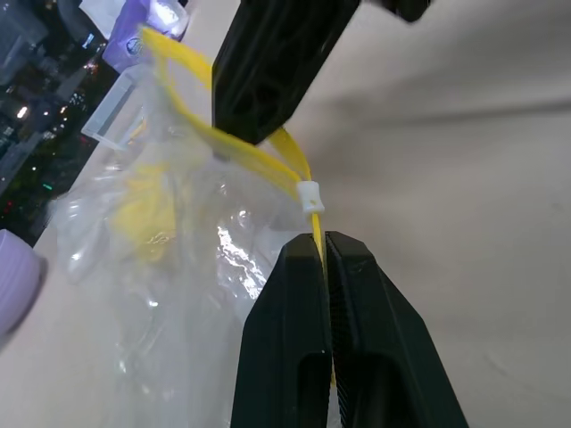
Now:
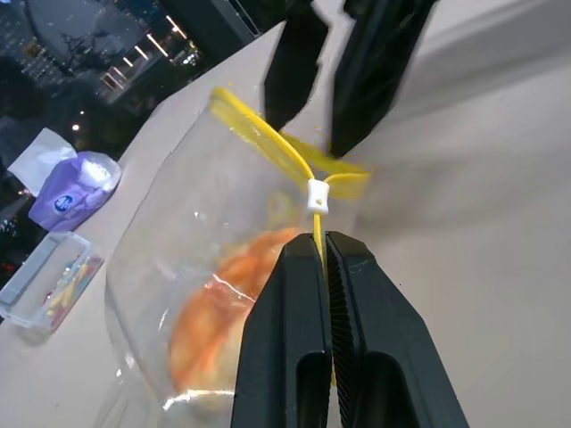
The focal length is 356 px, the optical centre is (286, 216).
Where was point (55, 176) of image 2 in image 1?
[125, 17]
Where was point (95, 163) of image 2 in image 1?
[163, 4]
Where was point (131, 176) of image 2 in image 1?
[198, 23]
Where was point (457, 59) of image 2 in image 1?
out of view
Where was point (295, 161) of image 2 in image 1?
moved
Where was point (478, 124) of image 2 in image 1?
out of view
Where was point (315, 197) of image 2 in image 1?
moved
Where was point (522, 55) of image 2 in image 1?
out of view
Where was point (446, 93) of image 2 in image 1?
out of view
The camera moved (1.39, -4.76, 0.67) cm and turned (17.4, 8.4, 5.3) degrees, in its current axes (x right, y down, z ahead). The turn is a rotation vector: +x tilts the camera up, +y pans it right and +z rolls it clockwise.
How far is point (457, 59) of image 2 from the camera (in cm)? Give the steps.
Match in image 1: out of view, so can't triangulate
Depth ≈ 22.5 cm
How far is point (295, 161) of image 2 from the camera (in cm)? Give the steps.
Match in image 1: it moved, so can't triangulate
Depth ≈ 12.2 cm
